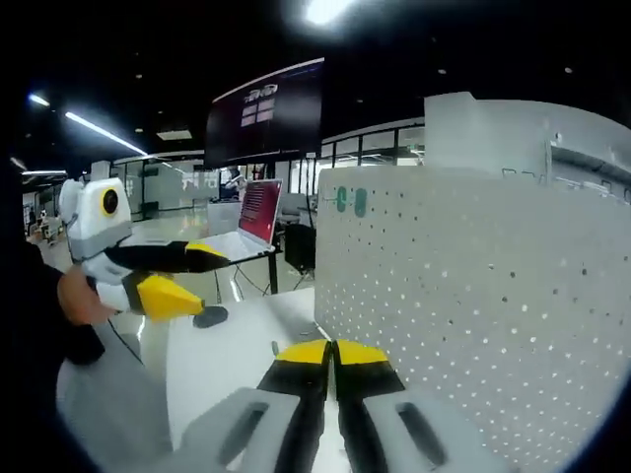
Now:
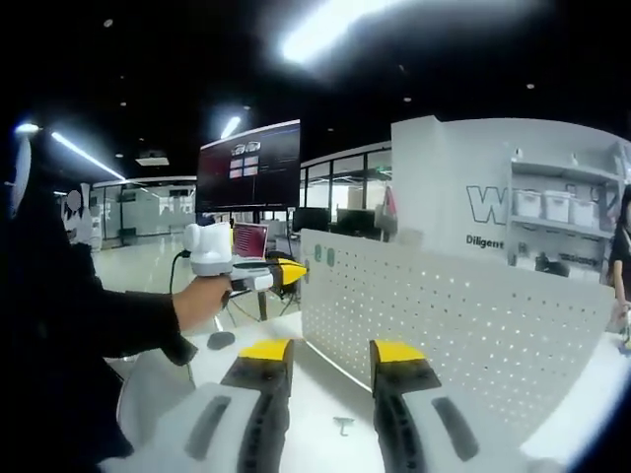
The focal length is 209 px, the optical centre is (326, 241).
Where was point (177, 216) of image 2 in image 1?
[202, 190]
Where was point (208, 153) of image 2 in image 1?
[220, 104]
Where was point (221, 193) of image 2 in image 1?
[232, 146]
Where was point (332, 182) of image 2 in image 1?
[361, 160]
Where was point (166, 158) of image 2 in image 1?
[188, 131]
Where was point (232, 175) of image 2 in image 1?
[244, 123]
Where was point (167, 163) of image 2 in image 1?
[189, 136]
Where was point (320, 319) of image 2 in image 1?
[340, 297]
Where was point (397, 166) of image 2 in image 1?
[431, 141]
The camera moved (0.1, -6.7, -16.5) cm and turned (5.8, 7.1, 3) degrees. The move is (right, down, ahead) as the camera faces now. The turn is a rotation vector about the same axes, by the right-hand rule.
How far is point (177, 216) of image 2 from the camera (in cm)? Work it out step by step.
In image 1: (202, 190)
Lens distortion: too large to triangulate
Estimated depth: about 447.3 cm
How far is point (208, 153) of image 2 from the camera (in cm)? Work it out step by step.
In image 1: (220, 104)
Lens distortion: too large to triangulate
Estimated depth: about 84.2 cm
